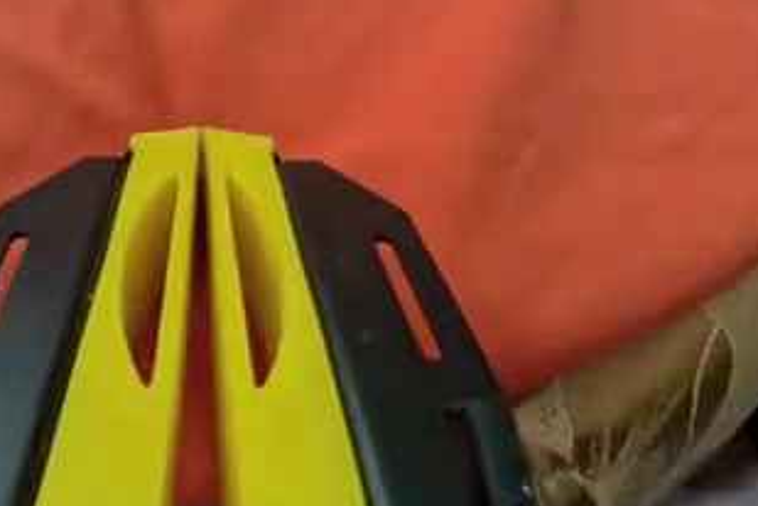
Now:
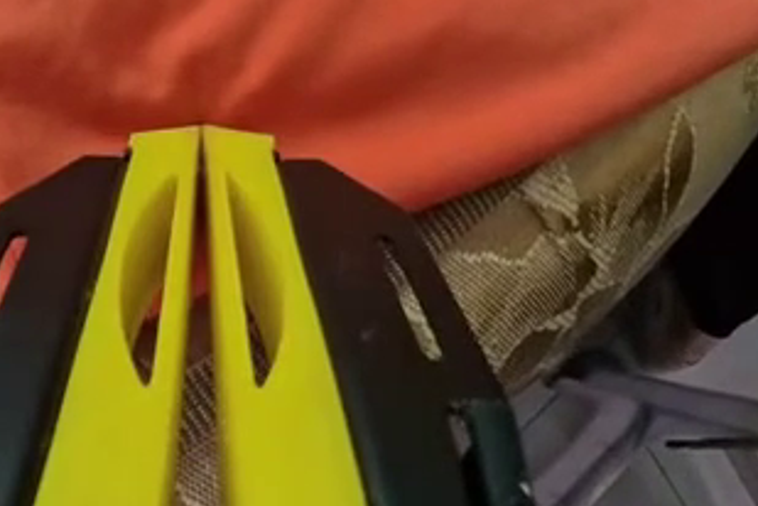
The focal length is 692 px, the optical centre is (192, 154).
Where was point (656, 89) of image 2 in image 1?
[678, 282]
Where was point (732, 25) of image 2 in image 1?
out of view
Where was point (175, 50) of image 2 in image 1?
hidden
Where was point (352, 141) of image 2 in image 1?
hidden
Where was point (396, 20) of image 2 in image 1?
hidden
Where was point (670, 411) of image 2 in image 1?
out of view
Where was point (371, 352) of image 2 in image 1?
on the gripper
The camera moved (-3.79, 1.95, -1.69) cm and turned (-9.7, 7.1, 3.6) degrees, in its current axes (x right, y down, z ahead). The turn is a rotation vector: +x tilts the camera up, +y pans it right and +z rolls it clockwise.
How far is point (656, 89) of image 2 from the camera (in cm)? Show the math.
Match in image 1: (678, 282)
Lens distortion: too large to triangulate
Estimated depth: about 19.6 cm
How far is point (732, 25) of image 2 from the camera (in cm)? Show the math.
Match in image 1: out of view, so can't triangulate
Estimated depth: about 20.2 cm
